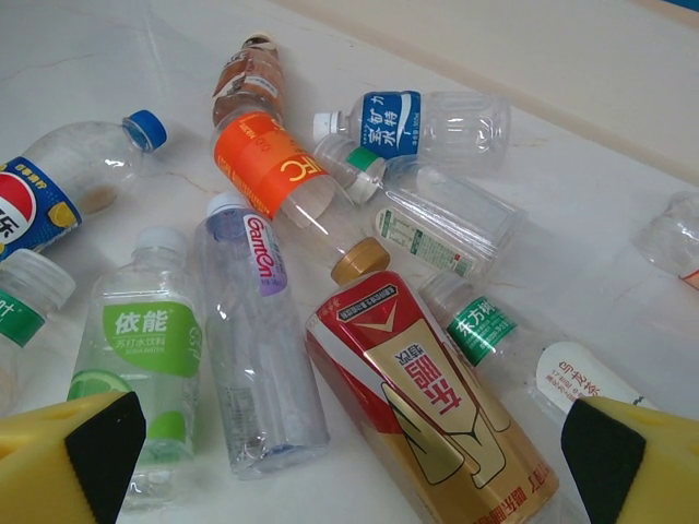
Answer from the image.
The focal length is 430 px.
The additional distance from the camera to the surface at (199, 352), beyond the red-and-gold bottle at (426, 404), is 1.4 inches.
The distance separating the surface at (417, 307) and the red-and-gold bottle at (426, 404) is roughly 2.1 inches.
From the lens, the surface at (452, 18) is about 17.4 inches away.
